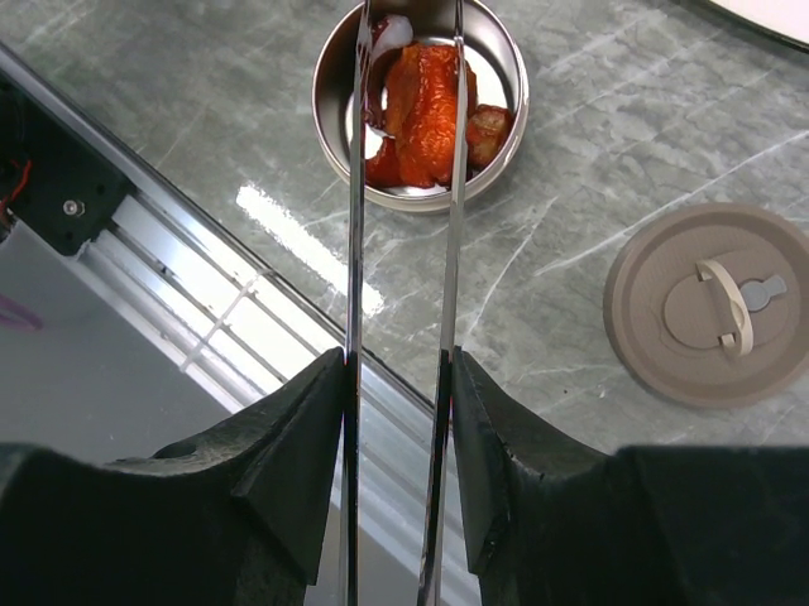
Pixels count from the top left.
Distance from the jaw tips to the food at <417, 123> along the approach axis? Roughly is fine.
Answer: 0.15 m
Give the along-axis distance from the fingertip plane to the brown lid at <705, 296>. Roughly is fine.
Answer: 0.10 m
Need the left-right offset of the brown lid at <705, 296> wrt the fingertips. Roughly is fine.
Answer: 0.17 m to the right
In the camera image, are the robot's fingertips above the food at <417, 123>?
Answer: no
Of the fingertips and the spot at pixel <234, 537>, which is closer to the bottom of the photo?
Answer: the spot at pixel <234, 537>
